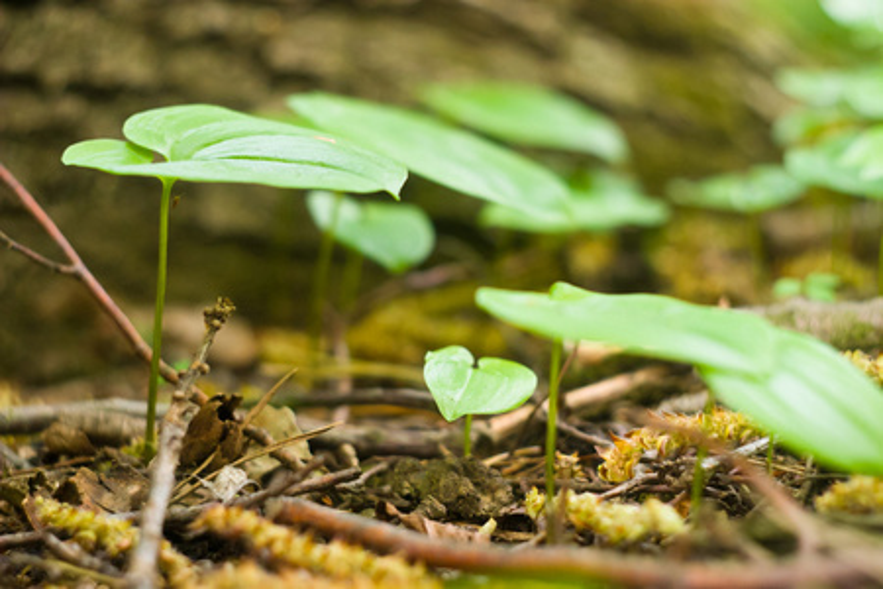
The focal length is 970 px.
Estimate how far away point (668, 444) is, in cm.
19.3
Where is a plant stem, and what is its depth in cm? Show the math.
Pixel: (157, 319)
Edge pixels: (150, 454), (167, 179)
Apparent size = sqrt((167 - 150)^2 + (454 - 179)^2) = 276 px
True size ≈ 6.0 cm
Depth = focal length * true size / apparent size = 970 * 6.0 / 276 = 21.1 cm
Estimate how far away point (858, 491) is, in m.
0.162
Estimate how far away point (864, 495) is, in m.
0.161
